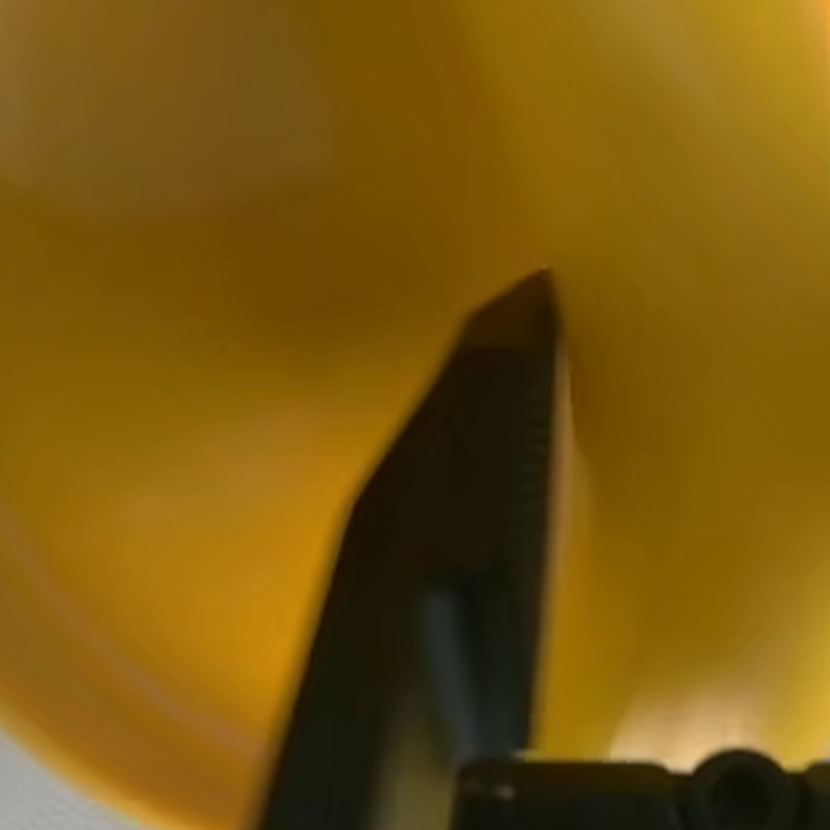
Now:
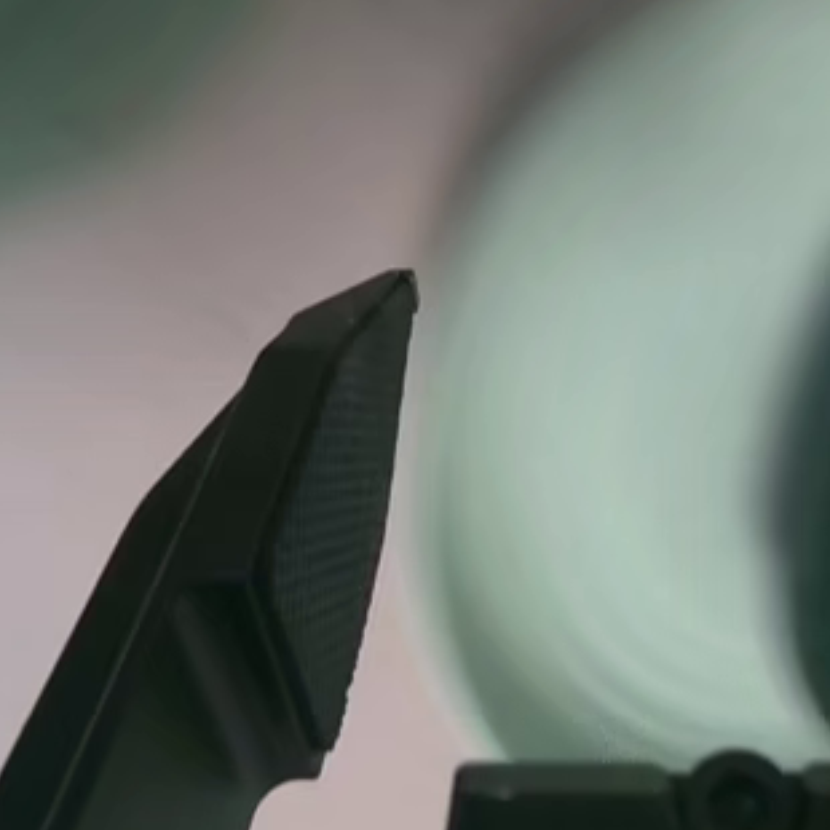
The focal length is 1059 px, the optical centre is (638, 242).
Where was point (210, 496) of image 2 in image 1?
on the gripper
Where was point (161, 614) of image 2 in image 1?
on the gripper
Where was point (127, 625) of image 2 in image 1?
on the gripper
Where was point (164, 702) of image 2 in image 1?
on the gripper
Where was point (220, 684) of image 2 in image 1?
on the gripper
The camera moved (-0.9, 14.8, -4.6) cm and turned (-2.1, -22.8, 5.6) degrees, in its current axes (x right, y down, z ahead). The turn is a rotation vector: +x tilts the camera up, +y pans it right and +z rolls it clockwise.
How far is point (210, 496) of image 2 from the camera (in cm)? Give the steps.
Same point in image 1: it moves with the camera, so can't triangulate
Estimated depth ~ 8.4 cm
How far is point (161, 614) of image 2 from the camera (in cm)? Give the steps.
Same point in image 1: it moves with the camera, so can't triangulate
Estimated depth ~ 7.5 cm
